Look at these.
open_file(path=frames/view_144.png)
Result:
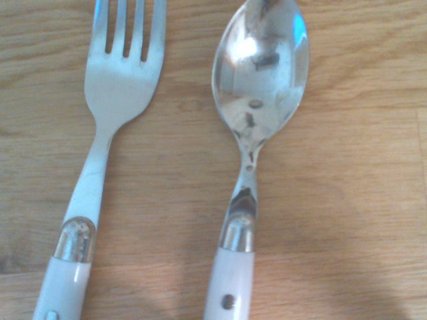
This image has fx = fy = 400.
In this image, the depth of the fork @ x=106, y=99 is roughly 15.1 centimeters.
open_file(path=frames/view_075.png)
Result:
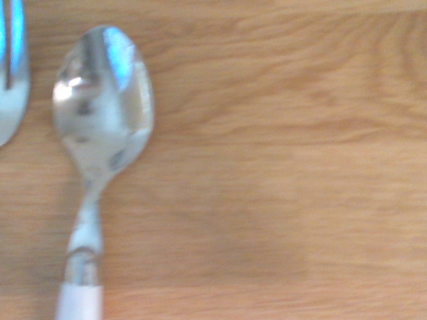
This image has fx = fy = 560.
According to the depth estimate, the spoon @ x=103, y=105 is 19.2 centimeters from the camera.
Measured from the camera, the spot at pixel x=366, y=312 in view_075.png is 20.3 centimeters away.
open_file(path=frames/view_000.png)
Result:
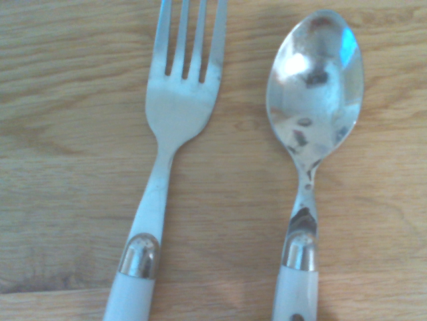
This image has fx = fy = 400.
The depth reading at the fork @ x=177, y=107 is 15.7 centimeters.
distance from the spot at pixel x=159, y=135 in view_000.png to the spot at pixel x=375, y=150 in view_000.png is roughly 8.3 centimeters
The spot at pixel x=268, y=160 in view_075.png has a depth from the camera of 20.8 centimeters.
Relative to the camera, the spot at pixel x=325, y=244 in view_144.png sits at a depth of 15.1 centimeters.
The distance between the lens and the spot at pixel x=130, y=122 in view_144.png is 15.4 centimeters.
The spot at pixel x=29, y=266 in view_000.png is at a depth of 15.3 centimeters.
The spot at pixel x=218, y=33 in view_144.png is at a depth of 15.7 centimeters.
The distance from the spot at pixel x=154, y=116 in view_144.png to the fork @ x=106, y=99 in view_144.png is 1.8 centimeters.
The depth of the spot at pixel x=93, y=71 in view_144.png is 15.2 centimeters.
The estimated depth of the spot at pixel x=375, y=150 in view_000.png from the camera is 15.6 centimeters.
